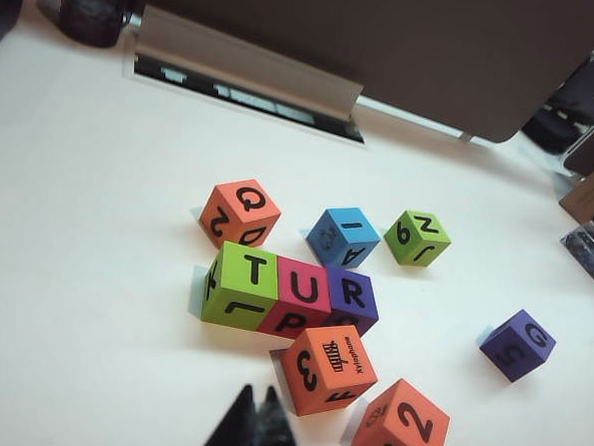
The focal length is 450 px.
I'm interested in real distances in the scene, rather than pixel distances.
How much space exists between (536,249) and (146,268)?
26.02 inches

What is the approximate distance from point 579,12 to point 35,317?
0.910m

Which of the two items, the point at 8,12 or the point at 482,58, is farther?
the point at 482,58

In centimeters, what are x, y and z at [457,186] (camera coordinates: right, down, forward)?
(28.5, -6.4, 80.8)

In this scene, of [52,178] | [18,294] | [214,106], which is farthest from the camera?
[214,106]

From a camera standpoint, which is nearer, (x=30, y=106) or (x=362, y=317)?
(x=362, y=317)

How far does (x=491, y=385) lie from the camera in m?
0.493

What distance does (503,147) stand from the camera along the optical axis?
107.4 cm

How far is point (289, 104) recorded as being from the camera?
2.421 ft

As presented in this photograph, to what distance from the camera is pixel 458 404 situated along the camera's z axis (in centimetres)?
45.2

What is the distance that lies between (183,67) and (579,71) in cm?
102.4

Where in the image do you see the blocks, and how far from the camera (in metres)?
(290, 294), 0.383 metres

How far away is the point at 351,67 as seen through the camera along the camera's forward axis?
78.8 cm

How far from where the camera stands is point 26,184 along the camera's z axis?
0.402 metres

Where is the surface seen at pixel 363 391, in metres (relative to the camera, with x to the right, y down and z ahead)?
(0.054, 0.136, 0.369)

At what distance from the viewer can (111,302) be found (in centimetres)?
36.1

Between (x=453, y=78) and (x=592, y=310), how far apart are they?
0.460m

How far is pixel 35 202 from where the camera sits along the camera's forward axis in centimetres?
39.3
